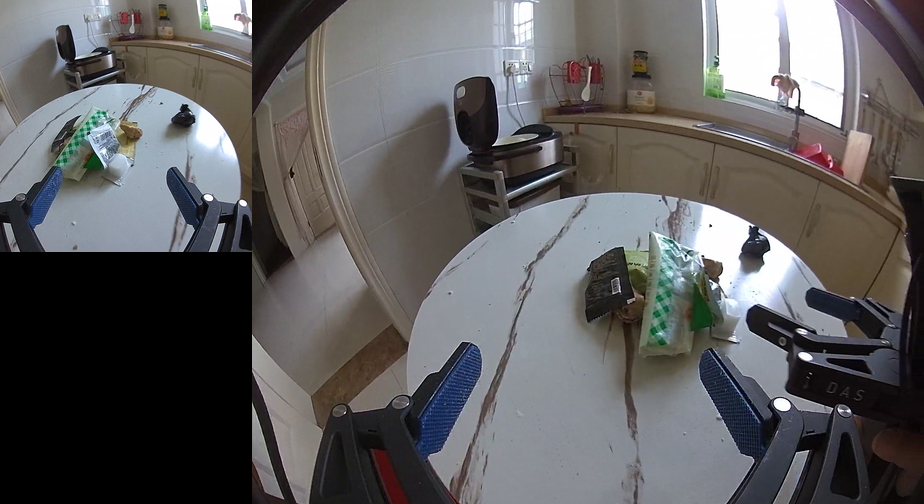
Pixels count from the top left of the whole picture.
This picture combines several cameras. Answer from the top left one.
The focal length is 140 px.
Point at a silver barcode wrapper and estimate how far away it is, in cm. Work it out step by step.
Pixel: (106, 143)
Opposite edges: (96, 128), (113, 157)
Size in the image = √((113 − 96)² + (157 − 128)²) = 34 px
Real size ≈ 4.9 cm
Depth = focal length × real size ÷ size in the image = 140 × 4.9 ÷ 34 = 20.2 cm
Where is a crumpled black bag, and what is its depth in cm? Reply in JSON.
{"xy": [183, 118], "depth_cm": 24.3}
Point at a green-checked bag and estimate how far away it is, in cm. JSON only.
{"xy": [81, 143], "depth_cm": 20.1}
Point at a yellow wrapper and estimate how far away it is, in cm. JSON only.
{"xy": [127, 146], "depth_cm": 24.0}
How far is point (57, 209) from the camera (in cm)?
16.4
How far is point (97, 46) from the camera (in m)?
1.087
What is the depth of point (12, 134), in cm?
33.4
